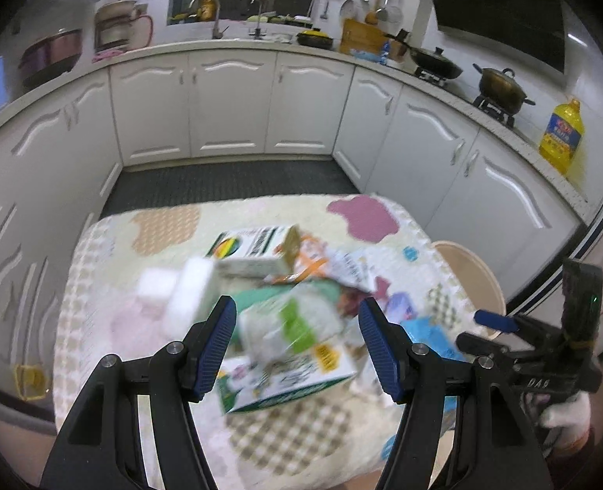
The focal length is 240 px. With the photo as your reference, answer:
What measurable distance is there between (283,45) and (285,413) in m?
1.401

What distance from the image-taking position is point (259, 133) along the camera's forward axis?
51.99 inches

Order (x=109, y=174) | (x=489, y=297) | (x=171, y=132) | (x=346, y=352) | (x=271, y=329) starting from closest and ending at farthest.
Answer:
(x=271, y=329)
(x=346, y=352)
(x=489, y=297)
(x=109, y=174)
(x=171, y=132)

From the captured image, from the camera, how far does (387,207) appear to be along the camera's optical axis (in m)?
0.442

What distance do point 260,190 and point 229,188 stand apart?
0.163 metres

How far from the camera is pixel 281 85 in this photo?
1.119 metres

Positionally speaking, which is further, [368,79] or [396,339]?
[368,79]

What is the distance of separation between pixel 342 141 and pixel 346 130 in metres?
0.080

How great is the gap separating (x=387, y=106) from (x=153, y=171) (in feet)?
4.455

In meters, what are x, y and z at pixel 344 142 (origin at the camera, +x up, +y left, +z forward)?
(0.634, -0.272, 1.390)

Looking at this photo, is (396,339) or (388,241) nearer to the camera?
(396,339)

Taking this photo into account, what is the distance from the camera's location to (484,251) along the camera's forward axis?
24.67 inches

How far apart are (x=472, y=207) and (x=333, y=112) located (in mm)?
1038

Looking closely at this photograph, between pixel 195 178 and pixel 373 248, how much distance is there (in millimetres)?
1185

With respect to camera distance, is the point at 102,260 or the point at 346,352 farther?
the point at 102,260

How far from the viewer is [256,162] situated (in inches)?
56.44

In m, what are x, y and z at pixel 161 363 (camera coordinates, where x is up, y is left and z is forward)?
(-0.040, 0.047, 0.063)

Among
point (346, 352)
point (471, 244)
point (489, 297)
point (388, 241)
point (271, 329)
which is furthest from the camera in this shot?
point (471, 244)

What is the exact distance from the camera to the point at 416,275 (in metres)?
0.335

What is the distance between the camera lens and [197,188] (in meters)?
1.173

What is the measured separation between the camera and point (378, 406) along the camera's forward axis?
0.200m

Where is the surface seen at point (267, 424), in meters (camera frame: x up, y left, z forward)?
(-0.166, 0.031, 0.176)

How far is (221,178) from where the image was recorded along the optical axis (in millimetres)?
1268
